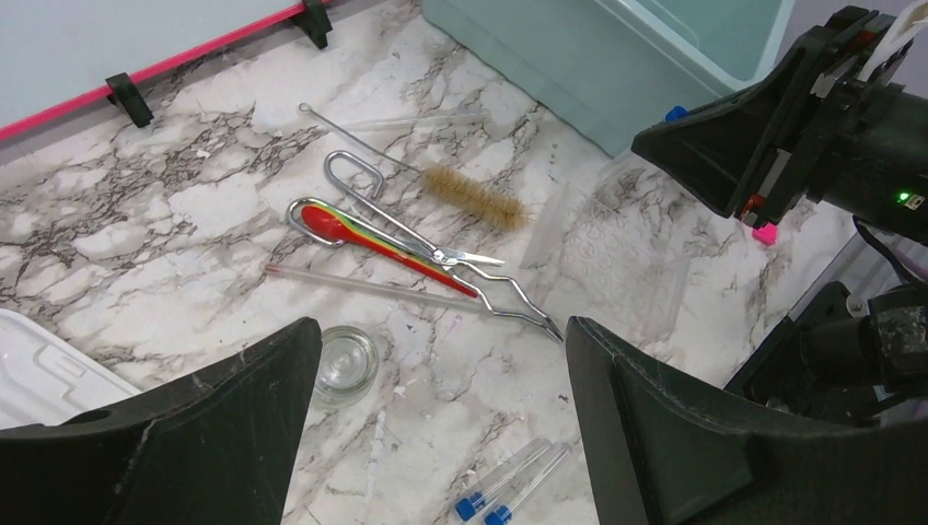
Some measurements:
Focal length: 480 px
Measured at the fingertips, my distance to the metal tweezers is 8.7 inches.
Measured at the fingertips, my distance to the blue cap seen at x=677, y=112 is 9.1 inches.
